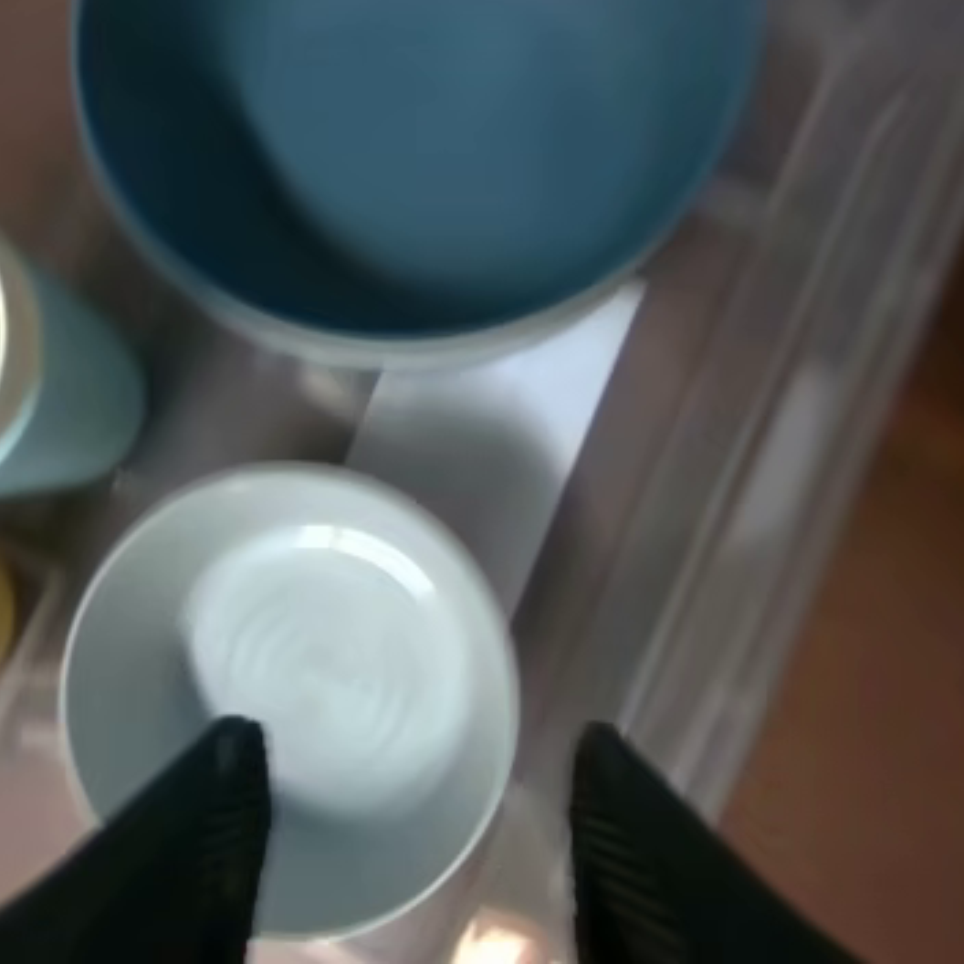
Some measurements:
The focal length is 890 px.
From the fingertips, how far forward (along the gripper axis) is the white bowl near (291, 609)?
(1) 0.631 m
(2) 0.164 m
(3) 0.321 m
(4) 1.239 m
2
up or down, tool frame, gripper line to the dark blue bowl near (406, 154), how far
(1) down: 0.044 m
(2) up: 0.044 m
2
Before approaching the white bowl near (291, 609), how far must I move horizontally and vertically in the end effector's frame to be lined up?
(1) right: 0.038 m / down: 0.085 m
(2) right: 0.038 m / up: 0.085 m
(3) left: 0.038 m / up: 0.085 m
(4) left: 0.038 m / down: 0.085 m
4
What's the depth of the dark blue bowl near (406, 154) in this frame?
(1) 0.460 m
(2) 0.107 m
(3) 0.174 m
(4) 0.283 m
4
